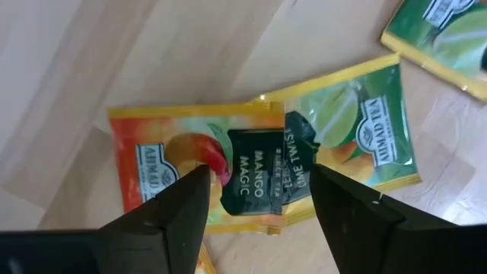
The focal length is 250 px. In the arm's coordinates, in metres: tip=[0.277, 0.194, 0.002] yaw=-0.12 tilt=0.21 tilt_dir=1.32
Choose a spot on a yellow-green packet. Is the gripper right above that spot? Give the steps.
Yellow-green packet: at (347, 130)
Where the gripper would land: (264, 174)
Gap right in the picture ≈ 0.038 m
Gap up in the picture ≈ 0.020 m
Picture right, in the arm's axes = (cos(yaw), sin(yaw)) = (cos(-0.12), sin(-0.12)) = (0.993, -0.120)
Picture up, in the arm's axes = (-sin(yaw), cos(yaw)) = (0.120, 0.993)
Move = gap right · picture right + gap up · picture up = 0.038 · (0.993, -0.120) + 0.020 · (0.120, 0.993) = (0.040, 0.015) m
Target = tip + move = (0.277, 0.194) + (0.040, 0.015) = (0.317, 0.209) m
Length of the move = √(0.040² + 0.015²) = 0.043 m
Lined up (within 0.02 m)? 0.043 ≥ 0.02, so no
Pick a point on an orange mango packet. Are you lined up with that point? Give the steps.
Orange mango packet: at (225, 136)
Where the gripper would land: (264, 174)
Gap right in the picture ≈ -0.018 m
Gap up in the picture ≈ 0.018 m
Picture right, in the arm's axes = (cos(yaw), sin(yaw)) = (cos(-0.12), sin(-0.12)) = (0.993, -0.120)
Picture up, in the arm's axes = (-sin(yaw), cos(yaw)) = (0.120, 0.993)
Move = gap right · picture right + gap up · picture up = -0.018 · (0.993, -0.120) + 0.018 · (0.120, 0.993) = (-0.016, 0.020) m
Target = tip + move = (0.277, 0.194) + (-0.016, 0.020) = (0.261, 0.214) m
Length of the move = √((-0.016)² + 0.020²) = 0.026 m
Lined up (within 0.02 m)? 0.026 ≥ 0.02, so no
